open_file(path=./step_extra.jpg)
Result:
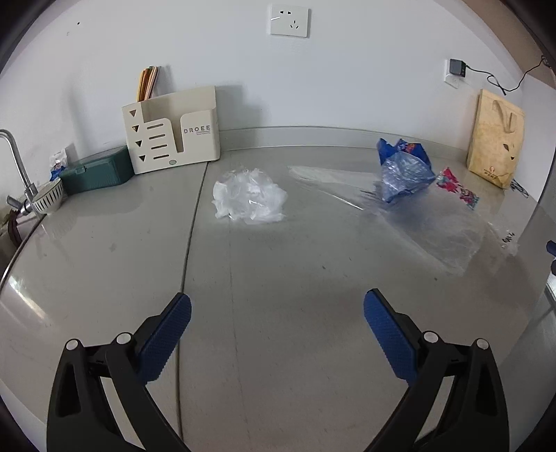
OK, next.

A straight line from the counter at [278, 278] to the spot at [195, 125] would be 35.1 cm long.
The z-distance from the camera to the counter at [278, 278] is 20.6 cm.
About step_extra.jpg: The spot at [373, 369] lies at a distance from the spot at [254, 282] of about 13.5 cm.
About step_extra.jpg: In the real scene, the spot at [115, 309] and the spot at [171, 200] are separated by 20.4 cm, point to point.
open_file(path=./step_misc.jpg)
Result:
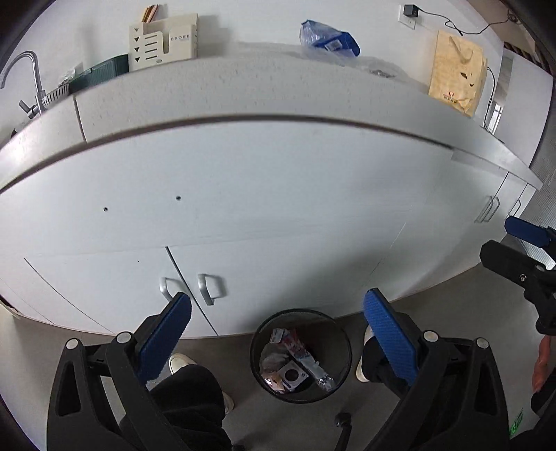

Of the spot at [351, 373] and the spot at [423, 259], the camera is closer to the spot at [423, 259].
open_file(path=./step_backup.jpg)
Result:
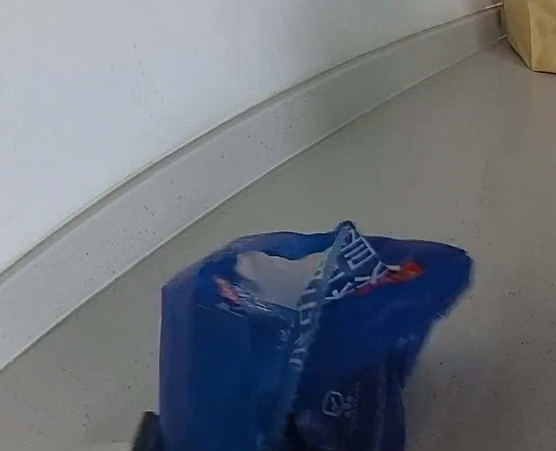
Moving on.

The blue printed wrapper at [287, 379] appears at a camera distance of 9.6 cm.
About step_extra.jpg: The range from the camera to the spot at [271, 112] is 46.7 cm.
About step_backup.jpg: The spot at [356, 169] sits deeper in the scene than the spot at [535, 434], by 17.4 cm.
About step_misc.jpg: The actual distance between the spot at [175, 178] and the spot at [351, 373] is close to 81.7 cm.
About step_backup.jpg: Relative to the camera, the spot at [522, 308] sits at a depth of 20.1 cm.
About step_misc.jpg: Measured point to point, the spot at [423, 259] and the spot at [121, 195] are 68.5 cm apart.
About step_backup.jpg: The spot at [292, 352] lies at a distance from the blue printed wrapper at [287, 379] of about 0.7 cm.
